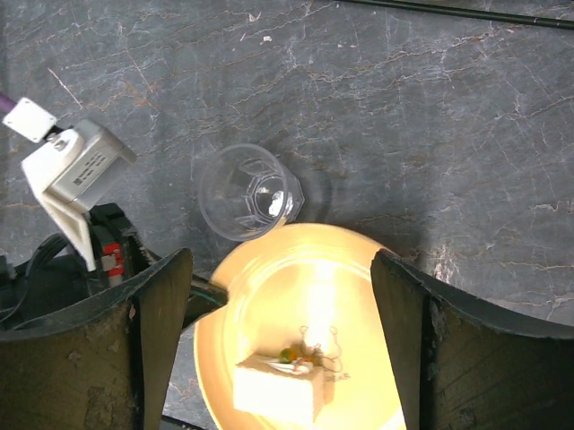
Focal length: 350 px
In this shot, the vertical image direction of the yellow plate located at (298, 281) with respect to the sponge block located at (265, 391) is up.
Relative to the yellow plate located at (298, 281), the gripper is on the left.
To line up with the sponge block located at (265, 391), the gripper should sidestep left.
